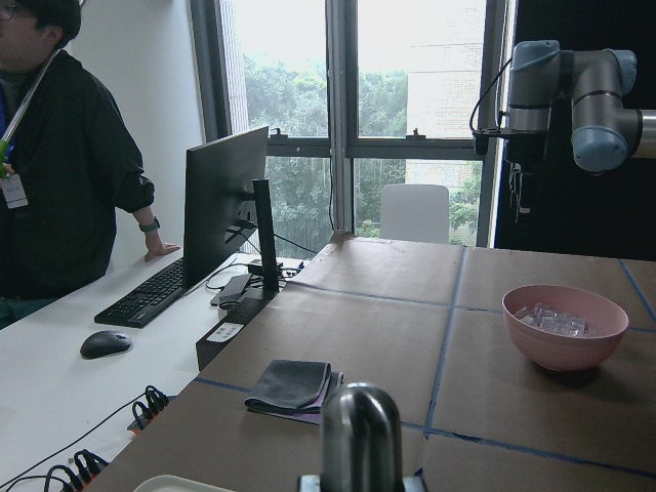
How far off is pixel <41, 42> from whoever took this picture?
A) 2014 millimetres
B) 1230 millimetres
B) 1230 millimetres
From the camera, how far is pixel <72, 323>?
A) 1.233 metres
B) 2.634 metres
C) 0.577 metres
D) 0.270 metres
A) 1.233 metres
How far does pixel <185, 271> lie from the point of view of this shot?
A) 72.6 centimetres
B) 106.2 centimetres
B) 106.2 centimetres
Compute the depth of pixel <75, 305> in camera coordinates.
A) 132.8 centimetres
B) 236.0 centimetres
A) 132.8 centimetres
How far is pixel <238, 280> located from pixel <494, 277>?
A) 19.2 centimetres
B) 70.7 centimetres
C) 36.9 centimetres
B) 70.7 centimetres
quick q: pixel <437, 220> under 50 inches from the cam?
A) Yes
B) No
B) No
